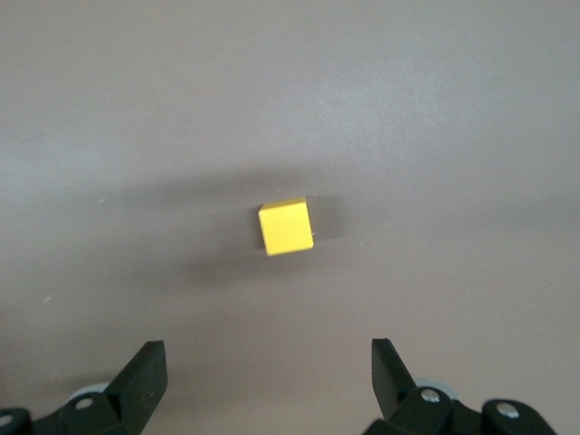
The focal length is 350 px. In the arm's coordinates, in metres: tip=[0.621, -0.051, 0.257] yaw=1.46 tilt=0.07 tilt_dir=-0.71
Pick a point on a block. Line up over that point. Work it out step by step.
Block: pixel (285, 219)
Going straight down, the gripper lands at: (288, 238)
Gap right in the picture ≈ -0.004 m
Gap up in the picture ≈ 0.021 m
Picture right, in the arm's axes = (cos(yaw), sin(yaw)) = (cos(1.46), sin(1.46)) = (0.111, 0.994)
Picture up, in the arm's axes = (-sin(yaw), cos(yaw)) = (-0.994, 0.111)
Move = gap right × picture right + gap up × picture up = -0.004 × (0.111, 0.994) + 0.021 × (-0.994, 0.111) = (-0.021, -0.002) m
Goal = tip + move = (0.621, -0.051) + (-0.021, -0.002) = (0.600, -0.053) m
Length of the move = √((-0.021)² + (-0.002)²) = 0.021 m
Lined up before the move (within 0.02 m)? 0.021 ≥ 0.02, so no
